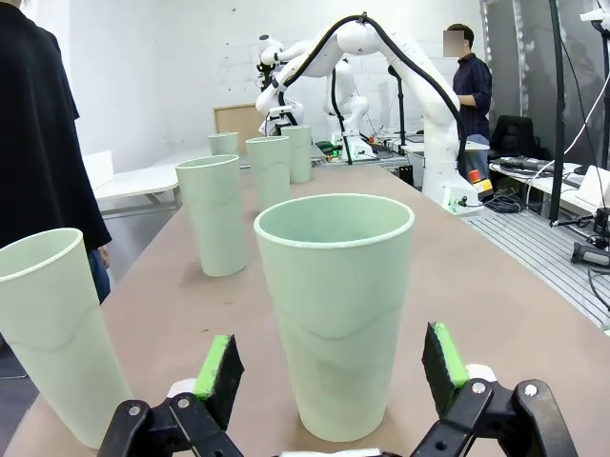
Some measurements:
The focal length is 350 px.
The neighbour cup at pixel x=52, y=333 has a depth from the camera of 0.16 meters.
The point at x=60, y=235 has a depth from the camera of 0.21 meters.
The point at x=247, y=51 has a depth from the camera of 3.32 meters.
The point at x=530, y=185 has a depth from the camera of 1.02 meters.
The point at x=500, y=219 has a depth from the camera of 0.98 meters.
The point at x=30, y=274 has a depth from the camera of 0.14 meters.
